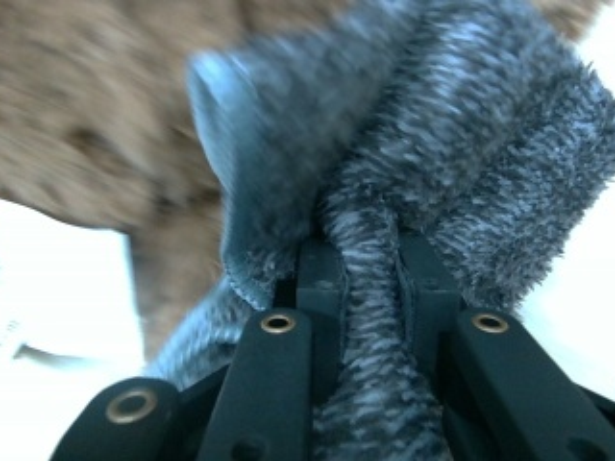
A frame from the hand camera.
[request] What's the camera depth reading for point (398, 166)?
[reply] around 8.8 cm
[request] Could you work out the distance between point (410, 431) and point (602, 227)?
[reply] around 11.9 cm
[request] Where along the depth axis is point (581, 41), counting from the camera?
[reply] around 16.2 cm
